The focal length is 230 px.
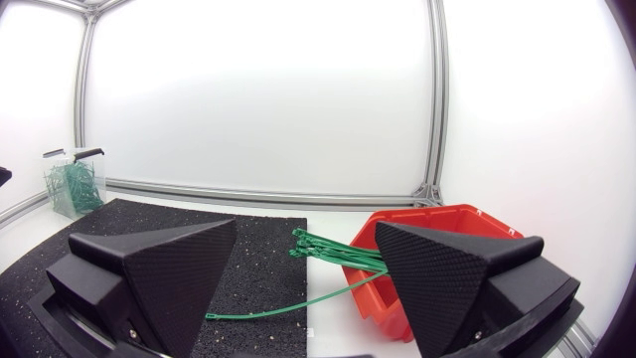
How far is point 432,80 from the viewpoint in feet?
1.849

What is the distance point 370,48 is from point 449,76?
9.57 inches

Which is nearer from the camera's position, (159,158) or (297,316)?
(297,316)

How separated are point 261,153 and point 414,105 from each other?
0.465 meters

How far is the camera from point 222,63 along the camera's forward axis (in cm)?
56.7

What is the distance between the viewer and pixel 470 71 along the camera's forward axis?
1.360 ft

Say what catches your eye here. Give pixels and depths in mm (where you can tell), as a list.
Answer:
- red box (373,255): 285 mm
- ties (327,248)

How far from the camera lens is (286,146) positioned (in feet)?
2.042

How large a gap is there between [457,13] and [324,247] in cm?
66.1

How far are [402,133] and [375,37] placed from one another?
0.293 meters

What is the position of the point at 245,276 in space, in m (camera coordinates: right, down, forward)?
(-0.095, 0.166, 0.306)

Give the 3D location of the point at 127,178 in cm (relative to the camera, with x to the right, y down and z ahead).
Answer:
(-67.2, 4.0, 64.1)

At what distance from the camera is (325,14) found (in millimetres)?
535

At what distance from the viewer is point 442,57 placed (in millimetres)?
512

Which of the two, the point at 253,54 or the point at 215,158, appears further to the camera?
the point at 215,158

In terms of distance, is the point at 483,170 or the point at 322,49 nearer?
the point at 483,170

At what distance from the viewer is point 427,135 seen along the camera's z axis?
0.609 m

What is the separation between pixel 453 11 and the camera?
41.9 centimetres
